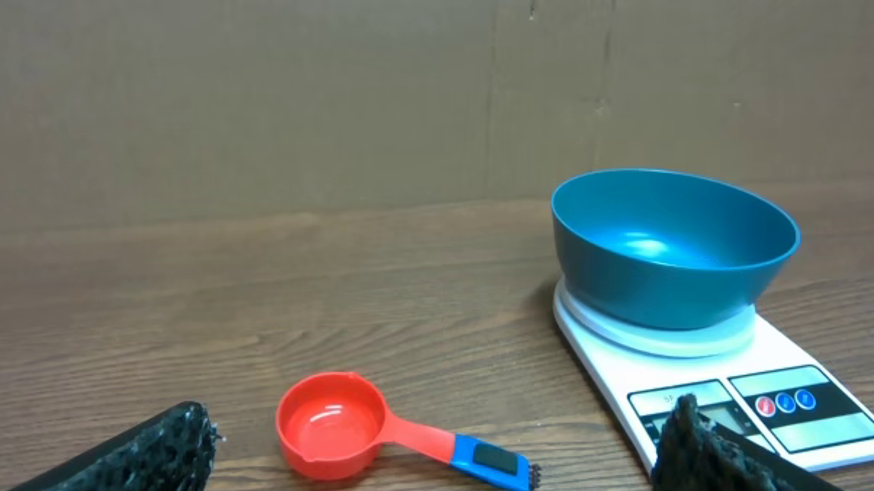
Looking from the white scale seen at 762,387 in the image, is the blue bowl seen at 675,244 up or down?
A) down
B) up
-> B)
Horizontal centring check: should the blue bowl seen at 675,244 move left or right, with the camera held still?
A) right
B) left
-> B)
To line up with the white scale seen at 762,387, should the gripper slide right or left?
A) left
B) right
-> B)
